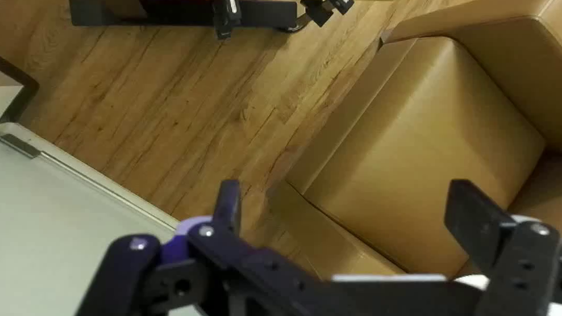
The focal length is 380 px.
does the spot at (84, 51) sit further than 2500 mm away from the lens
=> No.
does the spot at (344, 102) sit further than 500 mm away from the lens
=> Yes.
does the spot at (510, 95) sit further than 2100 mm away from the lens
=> No.
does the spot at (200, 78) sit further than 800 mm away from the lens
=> Yes.
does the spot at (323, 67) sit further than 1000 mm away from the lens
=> Yes.
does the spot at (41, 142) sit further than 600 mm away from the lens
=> Yes.
